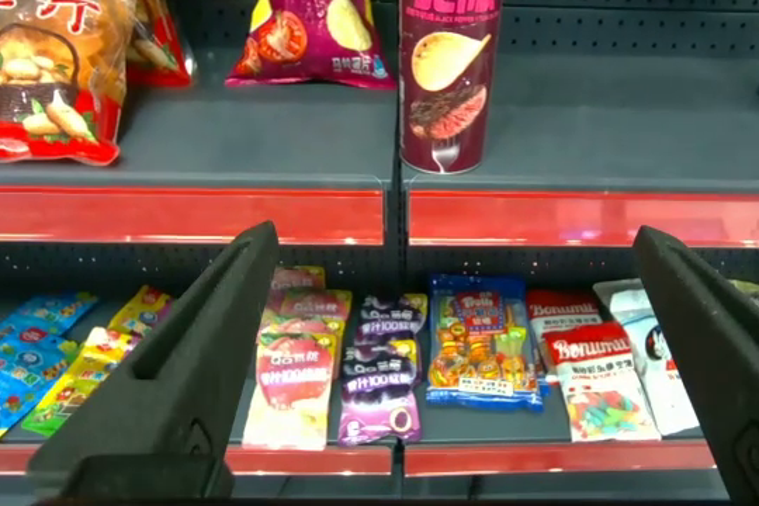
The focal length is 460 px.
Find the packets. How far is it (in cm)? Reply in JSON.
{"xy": [488, 345], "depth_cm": 68.2}
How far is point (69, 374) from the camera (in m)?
0.657
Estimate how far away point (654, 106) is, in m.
0.445
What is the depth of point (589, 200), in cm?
32.3
